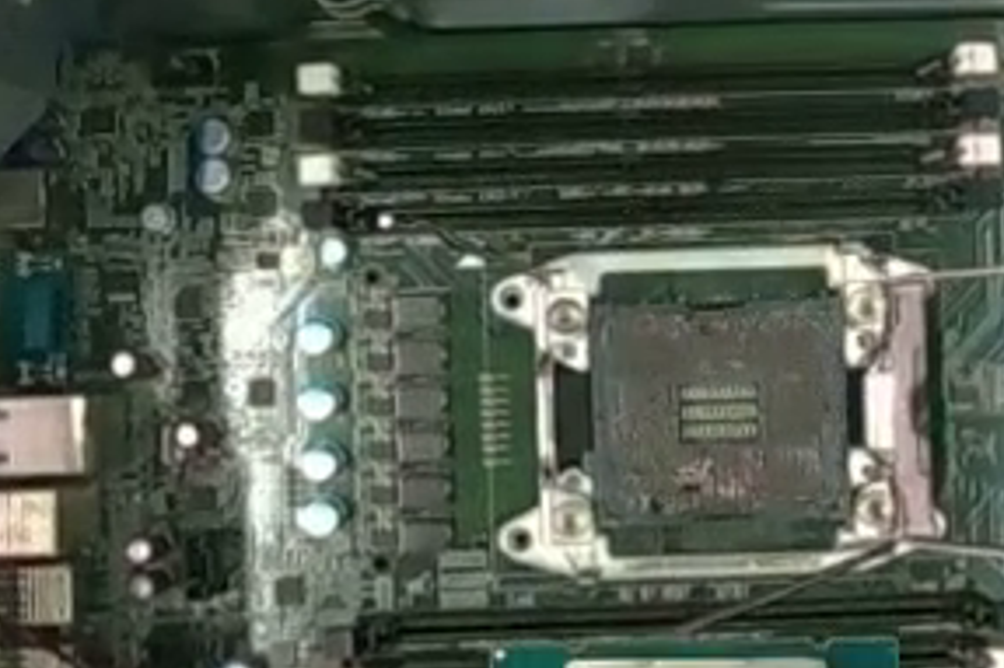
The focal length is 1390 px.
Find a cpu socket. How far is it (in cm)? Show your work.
Position in the image: (732, 396)
Edges: (536, 417), (924, 404)
Size in the image = sqrt((924 - 536)^2 + (417 - 404)^2) = 388 px
Physical size: about 9.0 cm
Depth = focal length * physical size / size in the image = 1390 * 9.0 / 388 = 32.2 cm
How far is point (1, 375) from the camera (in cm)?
30.9
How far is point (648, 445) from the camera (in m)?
0.321
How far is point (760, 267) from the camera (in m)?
0.325
